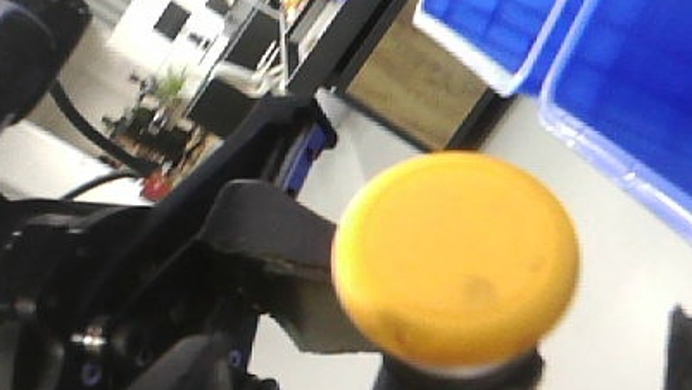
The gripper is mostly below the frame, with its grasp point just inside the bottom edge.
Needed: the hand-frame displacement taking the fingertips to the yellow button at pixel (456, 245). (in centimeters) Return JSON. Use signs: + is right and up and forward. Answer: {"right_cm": 0.2, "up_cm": 1.3, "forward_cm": 1.7}
